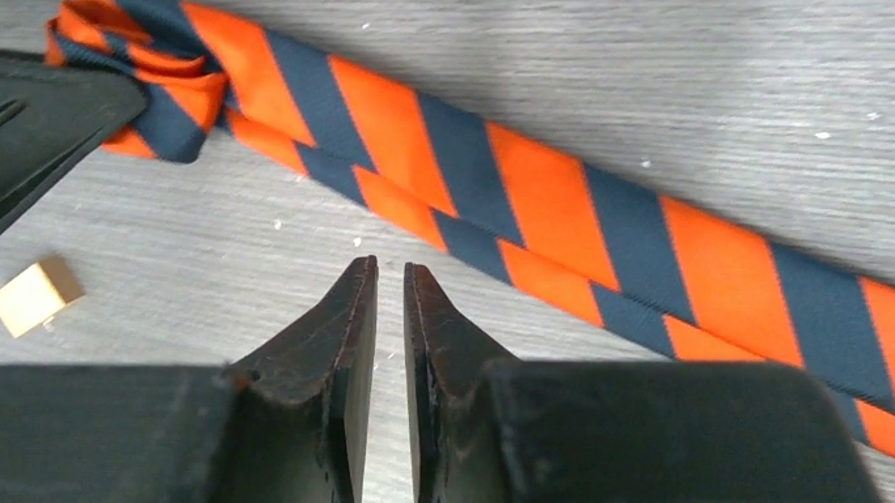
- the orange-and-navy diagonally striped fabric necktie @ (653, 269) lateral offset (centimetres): 8.1 to the right
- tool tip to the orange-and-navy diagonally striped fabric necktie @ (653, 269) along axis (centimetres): 1.4
